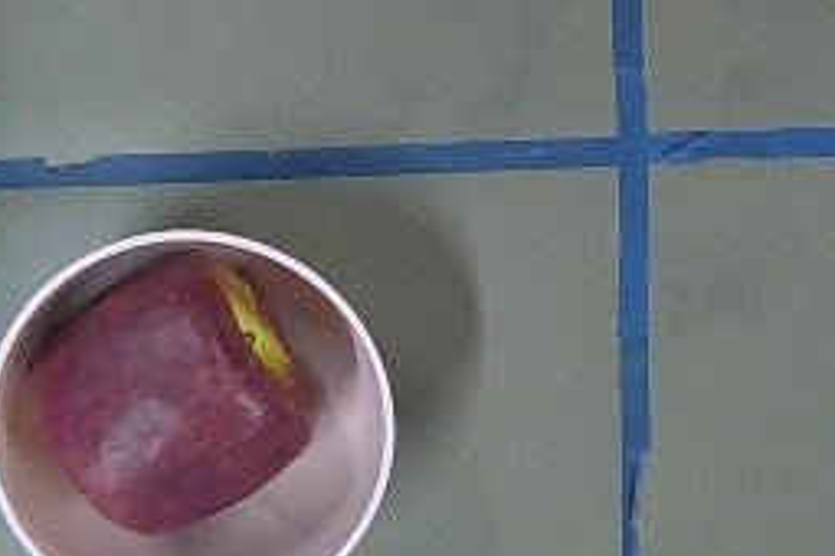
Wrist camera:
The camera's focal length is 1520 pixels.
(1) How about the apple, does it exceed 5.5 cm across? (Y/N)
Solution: Y
